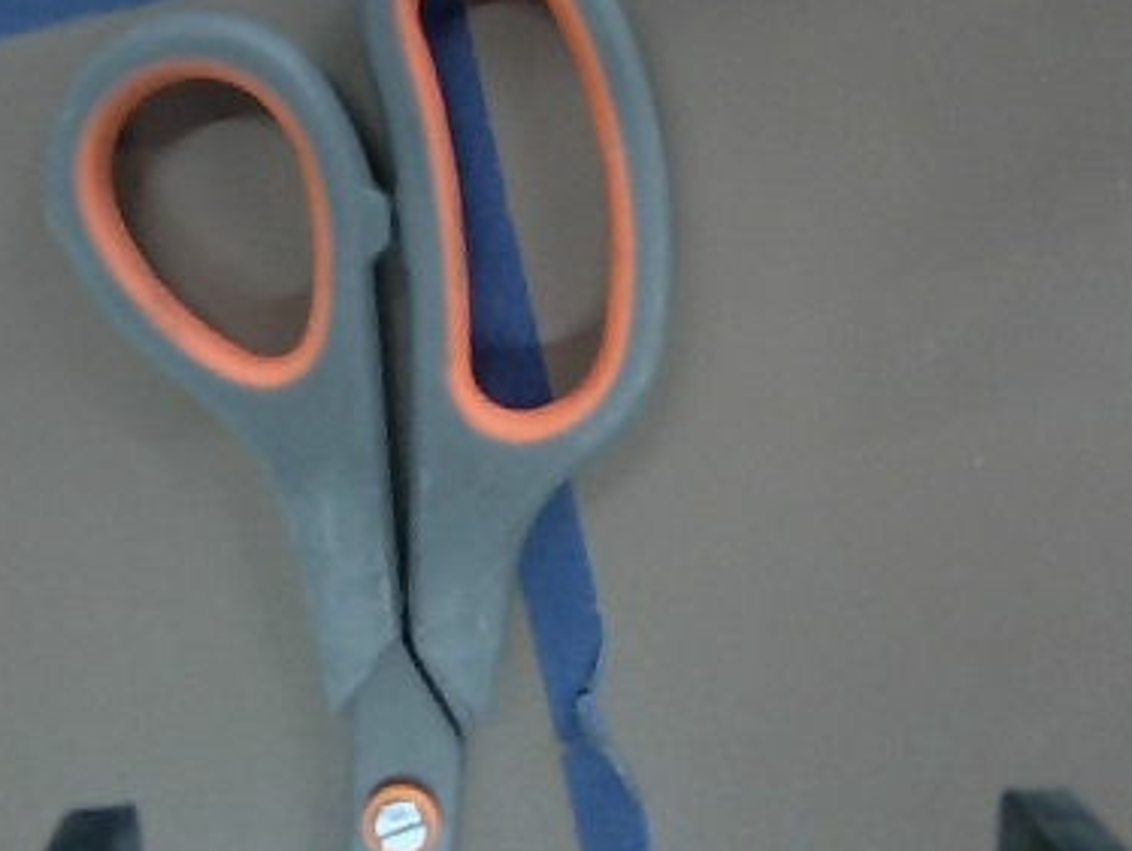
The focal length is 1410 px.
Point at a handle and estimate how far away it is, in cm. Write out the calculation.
Position in the image: (494, 461)
Opposite edges: (411, 309), (668, 290)
Apparent size = sqrt((668 - 411)**2 + (309 - 290)**2) = 258 px
Physical size ~ 3.4 cm
Depth = focal length * physical size / apparent size = 1410 * 3.4 / 258 = 18.6 cm
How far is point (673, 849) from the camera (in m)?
0.200
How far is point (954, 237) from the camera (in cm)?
18.7
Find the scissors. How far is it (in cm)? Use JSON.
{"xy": [407, 549], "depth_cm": 18.8}
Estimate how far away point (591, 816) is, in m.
0.199
